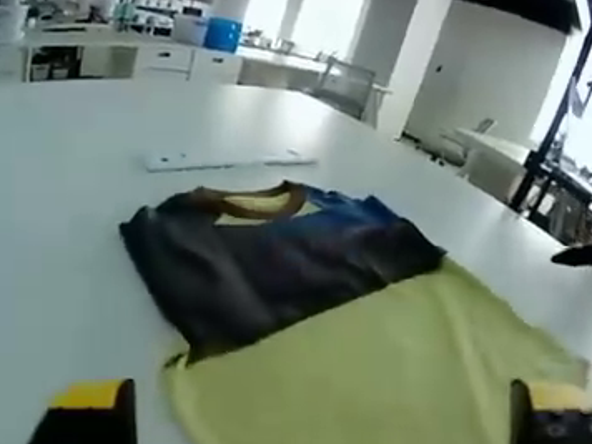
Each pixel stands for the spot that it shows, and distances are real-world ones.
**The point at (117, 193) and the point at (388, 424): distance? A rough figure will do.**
approx. 0.3 m

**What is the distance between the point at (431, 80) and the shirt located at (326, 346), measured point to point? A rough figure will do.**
approx. 5.4 m

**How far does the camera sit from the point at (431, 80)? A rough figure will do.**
approx. 4.7 m

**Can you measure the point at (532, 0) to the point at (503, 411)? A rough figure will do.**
approx. 5.2 m

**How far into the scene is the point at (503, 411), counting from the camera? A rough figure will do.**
approx. 0.2 m

